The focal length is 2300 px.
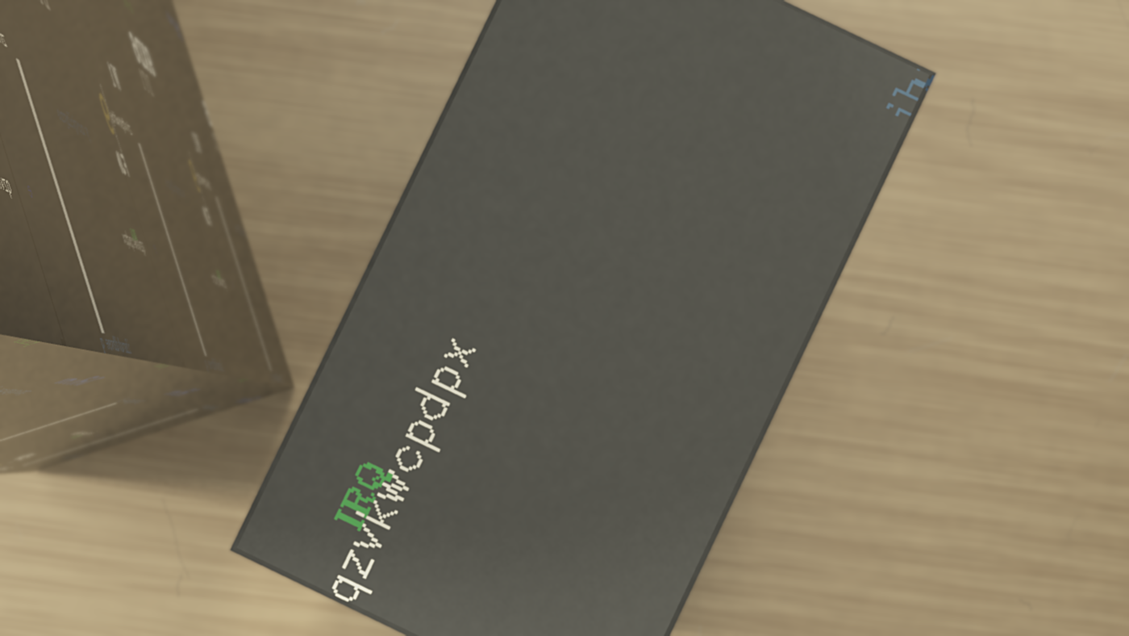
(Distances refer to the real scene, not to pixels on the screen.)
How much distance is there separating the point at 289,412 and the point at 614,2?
20.0cm

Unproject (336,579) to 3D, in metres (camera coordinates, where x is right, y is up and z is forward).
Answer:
(-0.029, -0.034, 0.295)

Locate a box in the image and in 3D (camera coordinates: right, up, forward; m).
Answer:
[583,315], at (0.002, 0.000, 0.297)

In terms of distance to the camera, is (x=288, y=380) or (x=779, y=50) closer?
(x=779, y=50)

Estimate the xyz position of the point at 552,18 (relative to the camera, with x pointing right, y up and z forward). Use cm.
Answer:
(-0.2, 3.9, 29.9)

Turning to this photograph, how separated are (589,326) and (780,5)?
48 millimetres

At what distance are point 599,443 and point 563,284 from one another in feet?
0.069

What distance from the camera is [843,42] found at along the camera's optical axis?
0.298 metres

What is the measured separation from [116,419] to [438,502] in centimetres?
12.1

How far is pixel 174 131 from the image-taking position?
0.415 meters

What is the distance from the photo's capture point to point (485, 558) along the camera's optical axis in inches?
11.61

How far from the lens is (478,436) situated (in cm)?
29.6

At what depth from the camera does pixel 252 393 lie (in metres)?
0.451

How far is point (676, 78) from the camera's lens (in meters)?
0.298

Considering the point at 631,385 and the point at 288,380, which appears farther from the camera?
the point at 288,380

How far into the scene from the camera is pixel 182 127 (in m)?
0.429

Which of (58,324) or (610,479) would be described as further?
(610,479)

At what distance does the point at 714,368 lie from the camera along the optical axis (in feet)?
0.972
